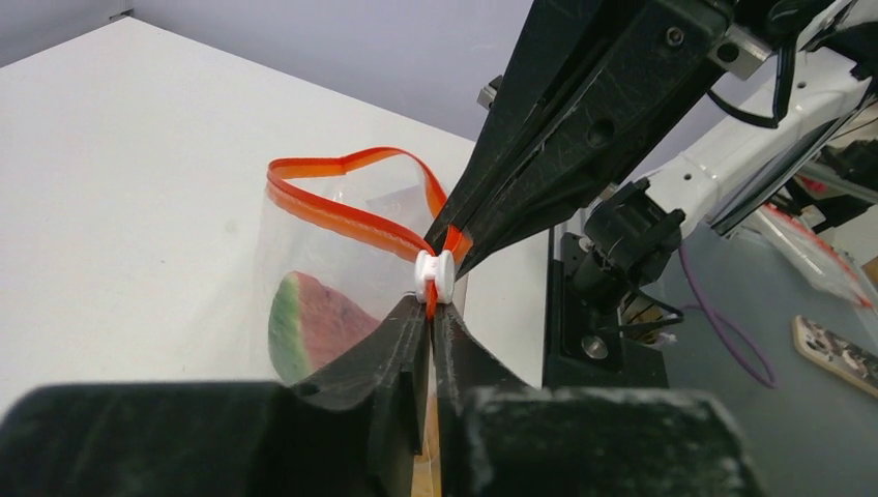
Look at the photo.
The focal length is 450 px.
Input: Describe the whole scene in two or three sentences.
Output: A clear plastic bag with an orange zip edge stands open on a white table, with a picture of watermelon visible on it or inside it. Dark gripper fingers in the foreground are at the bag's white slider, and another black gripper reaches in from the upper right to the bag's edge. Behind them are a white and black robot arm, a purple cable and a grey surface.
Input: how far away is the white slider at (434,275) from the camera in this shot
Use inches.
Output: It's 5.3 inches away.
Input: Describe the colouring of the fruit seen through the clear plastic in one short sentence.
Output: It has a green rind along one side and red flesh.
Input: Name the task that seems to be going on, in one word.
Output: Zipping
